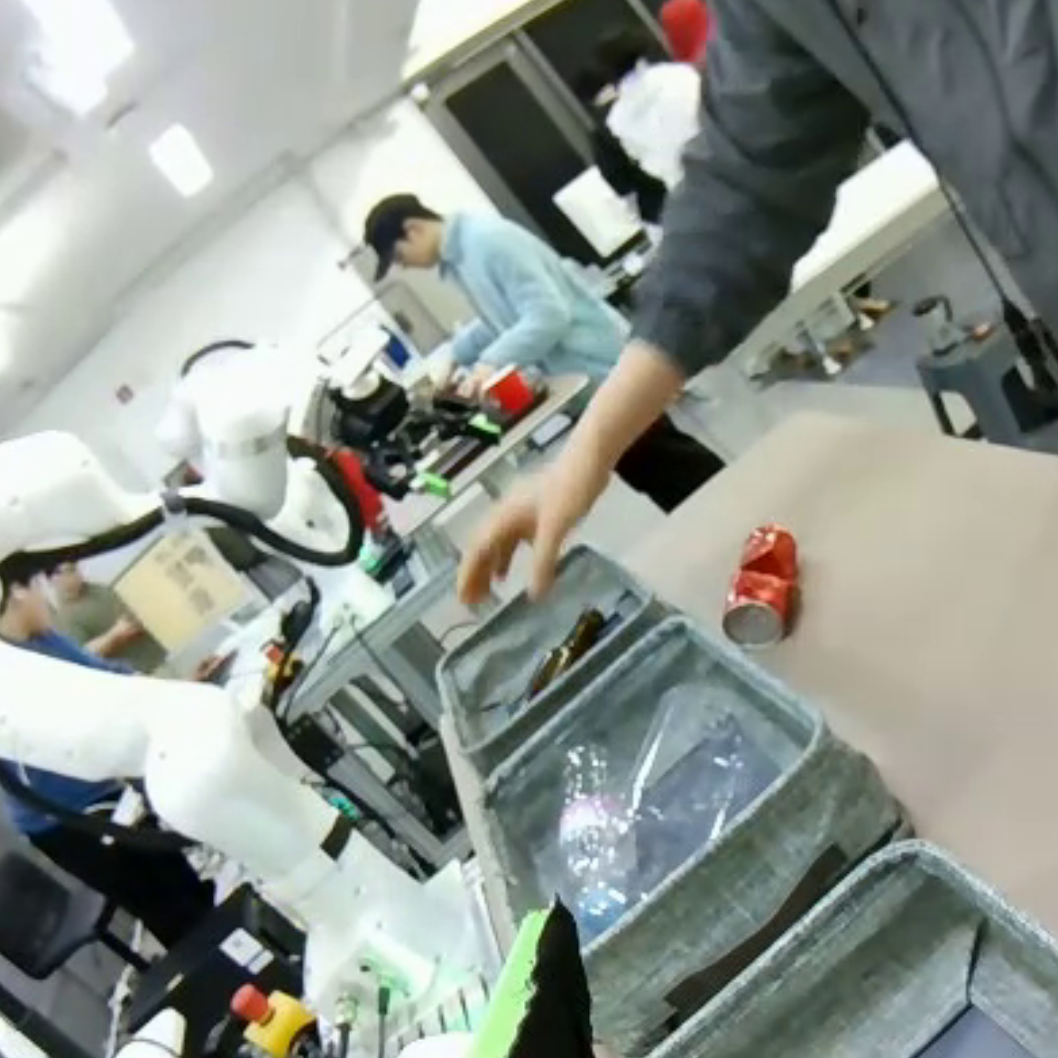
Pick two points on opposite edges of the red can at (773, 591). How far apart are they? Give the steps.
Actual size ≈ 5.4 cm
Edges: (736, 578), (797, 599)
Size in the image = √((797 - 736)² + (599 - 578)²) = 65 px
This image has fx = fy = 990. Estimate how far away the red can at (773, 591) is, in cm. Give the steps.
Depth = focal length × actual size / size in the image = 990 × 5.4 / 65 = 82.2 cm
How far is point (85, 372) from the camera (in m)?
5.19
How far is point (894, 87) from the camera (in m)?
0.54
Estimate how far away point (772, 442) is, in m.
1.18
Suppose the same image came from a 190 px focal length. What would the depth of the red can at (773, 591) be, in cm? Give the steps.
Depth = focal length × actual size / size in the image = 190 × 5.4 / 65 = 15.8 cm
